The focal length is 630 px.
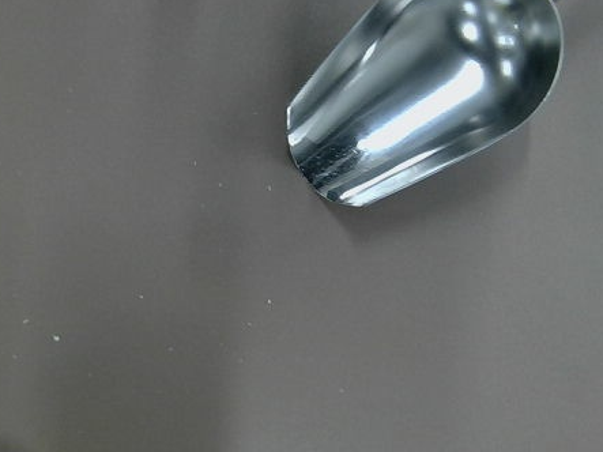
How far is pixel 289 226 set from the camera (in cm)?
35.0

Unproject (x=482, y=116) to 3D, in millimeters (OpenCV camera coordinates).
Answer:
(94, -57, 333)

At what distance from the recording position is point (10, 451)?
334mm

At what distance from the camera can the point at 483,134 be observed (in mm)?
327

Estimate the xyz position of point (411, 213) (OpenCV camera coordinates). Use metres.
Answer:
(0.061, -0.007, 0.351)

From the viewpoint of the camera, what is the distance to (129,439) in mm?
335

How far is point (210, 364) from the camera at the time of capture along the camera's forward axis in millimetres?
340

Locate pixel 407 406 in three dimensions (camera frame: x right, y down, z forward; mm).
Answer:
(57, 97, 338)

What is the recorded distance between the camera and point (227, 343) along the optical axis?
341mm

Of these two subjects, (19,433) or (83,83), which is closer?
(19,433)

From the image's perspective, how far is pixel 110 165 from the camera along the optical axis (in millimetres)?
352

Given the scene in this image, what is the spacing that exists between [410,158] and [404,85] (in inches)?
1.58

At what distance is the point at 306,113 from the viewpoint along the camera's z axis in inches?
13.36

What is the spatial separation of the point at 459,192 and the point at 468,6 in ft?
0.322

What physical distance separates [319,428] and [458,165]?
16.3 cm

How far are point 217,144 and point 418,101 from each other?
113 mm

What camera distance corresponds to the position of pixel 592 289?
34.7 cm

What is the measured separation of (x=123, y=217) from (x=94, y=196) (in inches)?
0.79

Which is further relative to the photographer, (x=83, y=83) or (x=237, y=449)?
(x=83, y=83)

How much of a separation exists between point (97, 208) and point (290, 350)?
13.3 centimetres
